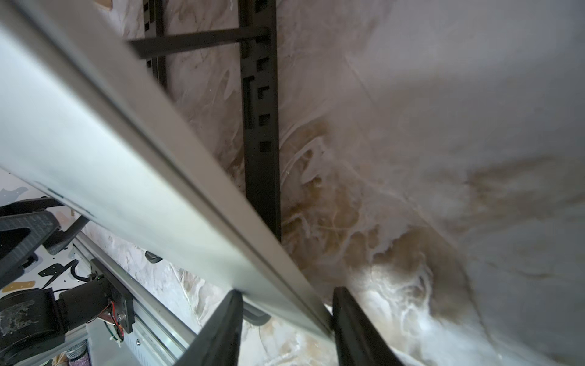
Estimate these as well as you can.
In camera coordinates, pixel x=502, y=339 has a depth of 8.9 centimetres.
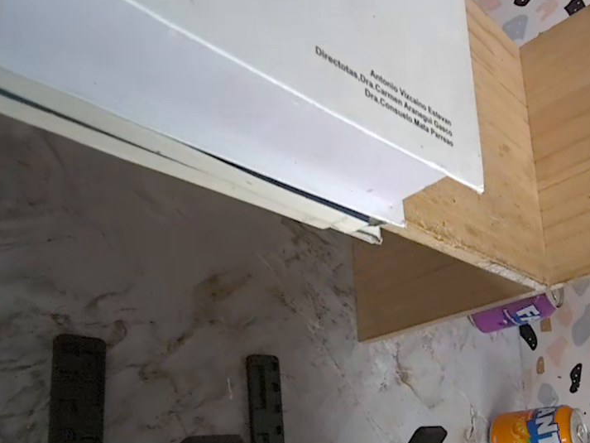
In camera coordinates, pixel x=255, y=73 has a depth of 16.4 centimetres.
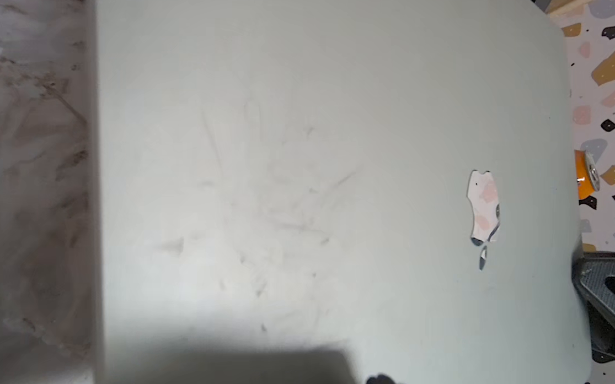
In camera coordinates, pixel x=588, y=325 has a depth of 27.8 centimetres.
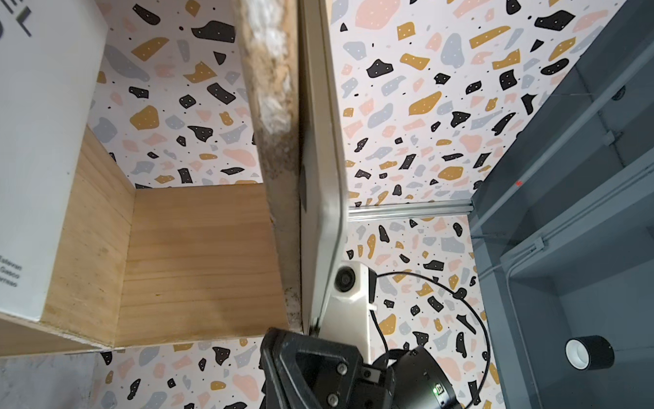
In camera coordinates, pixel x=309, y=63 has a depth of 9.4 centimetres.
